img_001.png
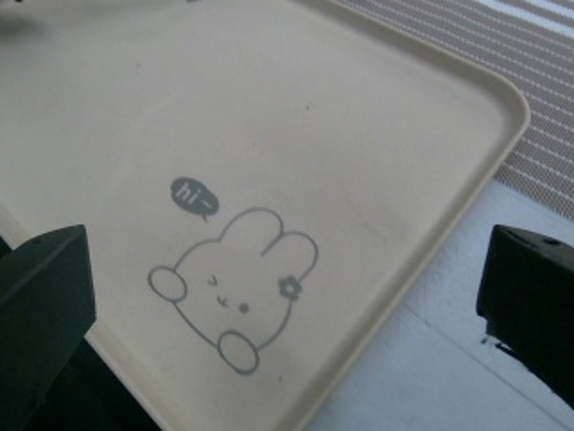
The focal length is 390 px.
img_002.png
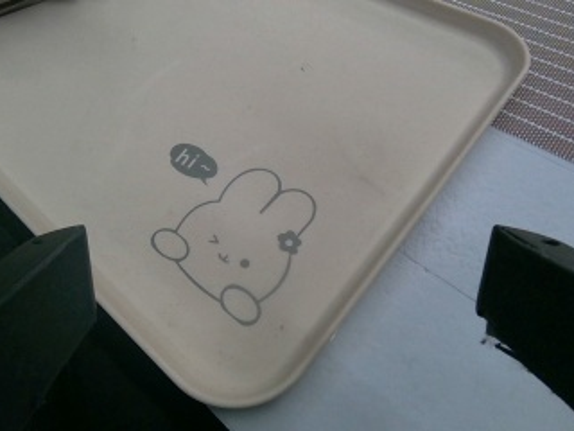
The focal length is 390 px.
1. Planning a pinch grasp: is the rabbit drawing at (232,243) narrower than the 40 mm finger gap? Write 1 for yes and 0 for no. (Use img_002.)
0
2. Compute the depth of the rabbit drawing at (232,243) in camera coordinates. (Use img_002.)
The camera depth at the rabbit drawing at (232,243) is 192 mm.
